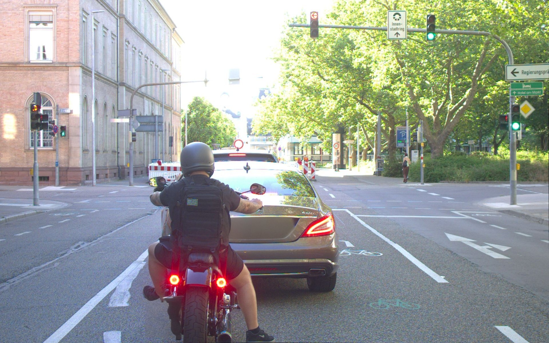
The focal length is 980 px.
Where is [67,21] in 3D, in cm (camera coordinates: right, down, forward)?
(-1010, -720, 4829)

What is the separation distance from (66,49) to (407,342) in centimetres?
4242

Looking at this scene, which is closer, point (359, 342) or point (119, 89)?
point (359, 342)

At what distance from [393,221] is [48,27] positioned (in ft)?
99.7

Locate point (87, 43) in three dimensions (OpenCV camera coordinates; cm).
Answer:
(-914, -610, 4824)

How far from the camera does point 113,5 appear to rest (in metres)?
55.5

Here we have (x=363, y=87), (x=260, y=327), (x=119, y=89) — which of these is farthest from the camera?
(x=363, y=87)

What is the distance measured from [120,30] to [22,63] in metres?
11.0

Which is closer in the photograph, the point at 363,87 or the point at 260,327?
the point at 260,327

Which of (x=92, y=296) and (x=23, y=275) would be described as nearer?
(x=92, y=296)

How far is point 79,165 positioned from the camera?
159 feet

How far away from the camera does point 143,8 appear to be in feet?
218

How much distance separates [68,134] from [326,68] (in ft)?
103

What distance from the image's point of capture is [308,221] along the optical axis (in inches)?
389

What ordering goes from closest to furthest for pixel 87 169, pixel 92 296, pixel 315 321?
1. pixel 315 321
2. pixel 92 296
3. pixel 87 169

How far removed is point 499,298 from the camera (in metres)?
10.6

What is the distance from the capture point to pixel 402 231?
20.0 metres

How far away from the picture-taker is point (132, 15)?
60688mm

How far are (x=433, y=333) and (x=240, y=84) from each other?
43941mm

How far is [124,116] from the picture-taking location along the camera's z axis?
59.9 metres

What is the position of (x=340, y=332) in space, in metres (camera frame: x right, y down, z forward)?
(0.59, 1.42, 8.50)

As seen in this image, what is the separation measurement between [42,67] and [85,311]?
133 feet

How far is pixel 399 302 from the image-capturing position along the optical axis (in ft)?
33.4
